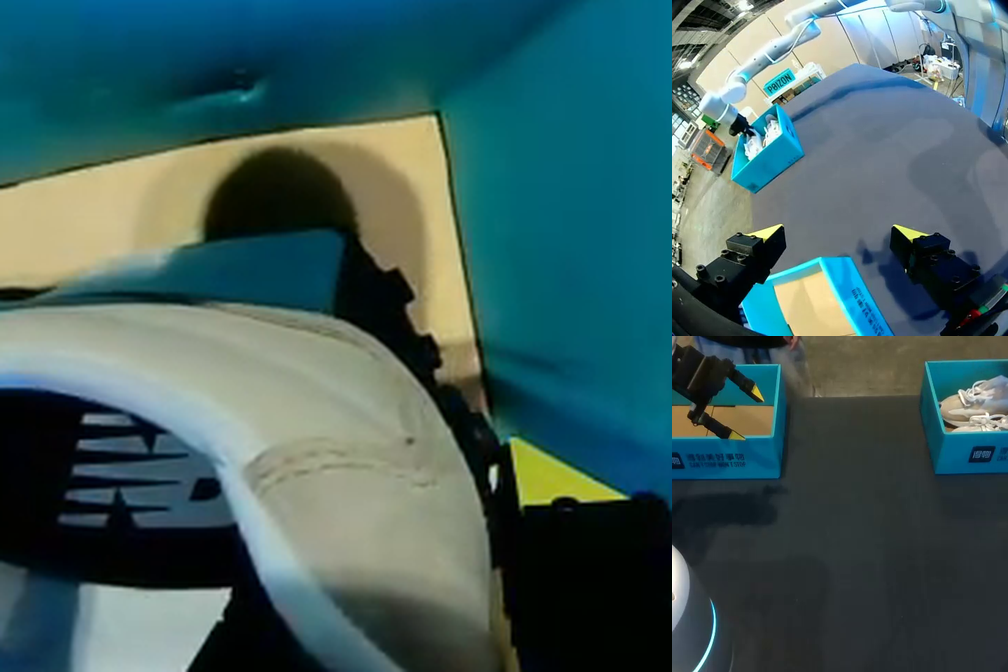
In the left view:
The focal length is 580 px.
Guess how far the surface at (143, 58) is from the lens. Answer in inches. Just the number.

4.0

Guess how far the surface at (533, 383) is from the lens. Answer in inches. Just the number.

6.3

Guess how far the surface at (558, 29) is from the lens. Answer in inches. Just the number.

4.1

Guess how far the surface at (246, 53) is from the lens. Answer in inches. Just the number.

4.3

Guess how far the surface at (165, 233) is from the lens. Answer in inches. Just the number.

6.9

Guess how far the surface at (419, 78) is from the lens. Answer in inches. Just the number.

5.6

